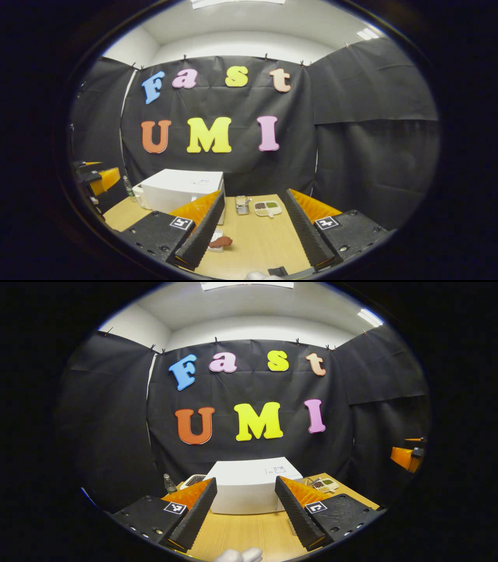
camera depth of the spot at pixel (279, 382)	89.0 cm
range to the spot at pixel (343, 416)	80.5 cm
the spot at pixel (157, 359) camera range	76.8 cm
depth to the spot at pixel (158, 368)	77.8 cm
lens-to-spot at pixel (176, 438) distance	80.3 cm
